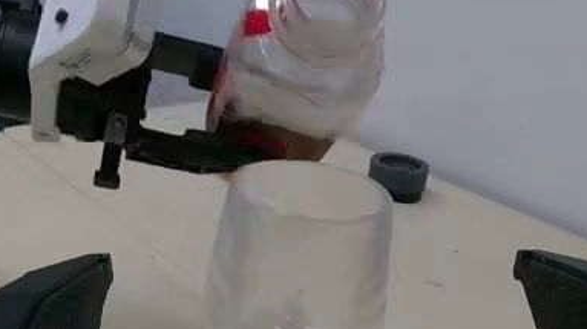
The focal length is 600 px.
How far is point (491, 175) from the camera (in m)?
0.661
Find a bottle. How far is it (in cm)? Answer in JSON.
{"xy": [301, 69], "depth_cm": 21.6}
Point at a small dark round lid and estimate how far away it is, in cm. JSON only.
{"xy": [403, 173], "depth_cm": 61.2}
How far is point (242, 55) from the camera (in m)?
0.221
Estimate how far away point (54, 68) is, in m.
0.218
